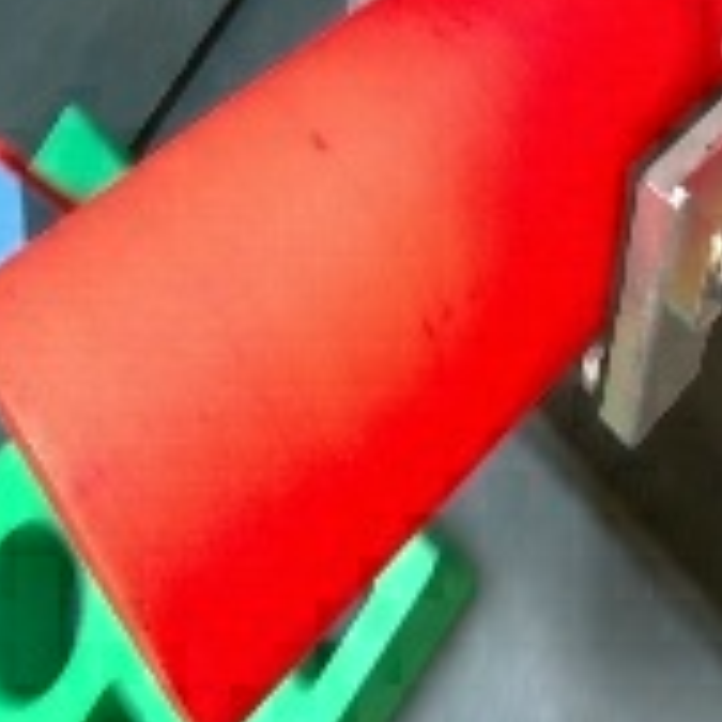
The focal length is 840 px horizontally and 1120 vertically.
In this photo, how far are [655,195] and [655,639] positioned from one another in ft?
0.691

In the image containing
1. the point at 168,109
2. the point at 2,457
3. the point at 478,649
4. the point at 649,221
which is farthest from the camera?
the point at 168,109

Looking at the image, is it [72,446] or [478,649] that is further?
[478,649]

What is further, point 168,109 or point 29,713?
point 168,109

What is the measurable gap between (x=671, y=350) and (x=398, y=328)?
0.156 ft

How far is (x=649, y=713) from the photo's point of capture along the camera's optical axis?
11.16 inches

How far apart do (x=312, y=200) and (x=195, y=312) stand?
0.018m

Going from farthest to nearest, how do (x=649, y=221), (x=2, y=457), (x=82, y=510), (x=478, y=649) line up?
(x=2, y=457) → (x=478, y=649) → (x=649, y=221) → (x=82, y=510)

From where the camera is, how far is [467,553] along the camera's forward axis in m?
0.323

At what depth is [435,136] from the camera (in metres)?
0.110

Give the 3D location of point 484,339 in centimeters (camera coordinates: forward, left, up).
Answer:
(11.2, -1.7, 0.2)

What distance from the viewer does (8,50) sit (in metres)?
0.405

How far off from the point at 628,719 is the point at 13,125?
33.4 cm

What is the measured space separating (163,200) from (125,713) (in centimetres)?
26.3

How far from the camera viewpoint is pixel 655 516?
28.9cm

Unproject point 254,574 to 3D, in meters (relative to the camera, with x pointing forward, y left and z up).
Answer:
(0.098, 0.012, -0.019)

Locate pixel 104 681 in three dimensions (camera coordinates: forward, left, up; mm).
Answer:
(317, 94, -89)

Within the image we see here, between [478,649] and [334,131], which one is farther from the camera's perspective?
[478,649]

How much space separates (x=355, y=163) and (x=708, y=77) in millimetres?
64

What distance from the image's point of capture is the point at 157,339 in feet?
0.317

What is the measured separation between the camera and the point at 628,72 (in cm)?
12.3

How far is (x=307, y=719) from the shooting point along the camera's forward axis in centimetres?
28.2

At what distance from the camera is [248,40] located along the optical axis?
419 mm
